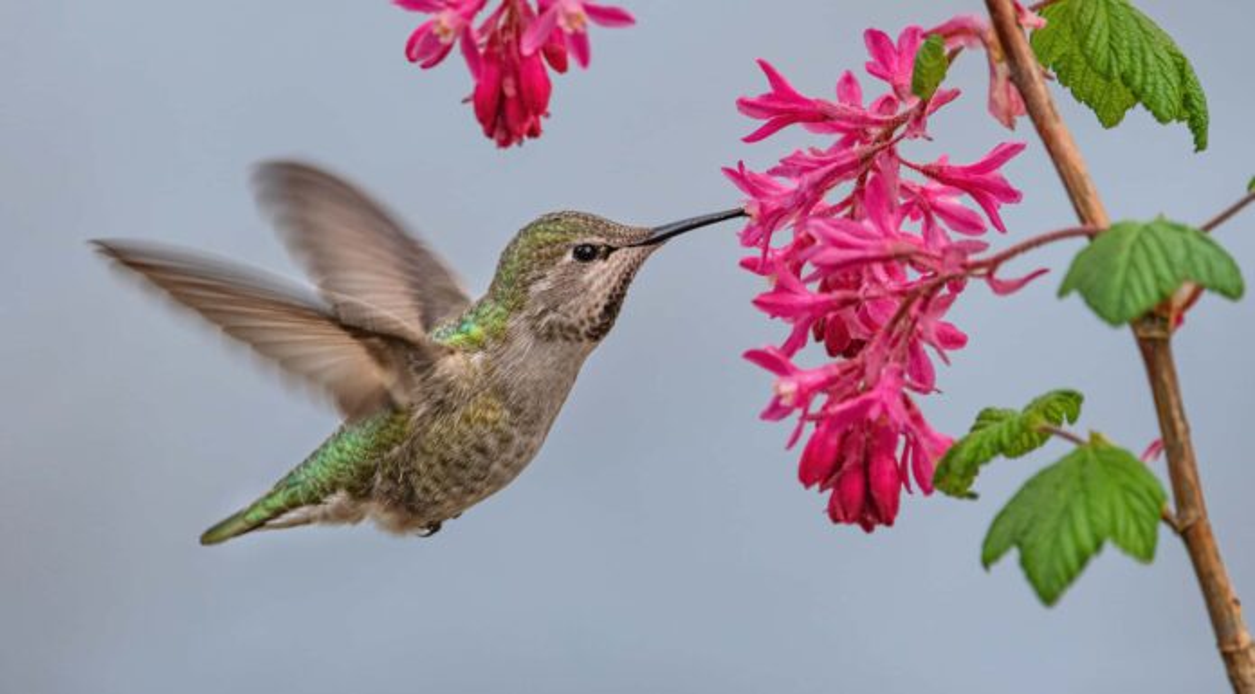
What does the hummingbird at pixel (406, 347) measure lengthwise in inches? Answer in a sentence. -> It's about 4.1 inches long.
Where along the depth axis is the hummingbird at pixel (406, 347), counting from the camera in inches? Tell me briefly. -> 15.2 inches or so.
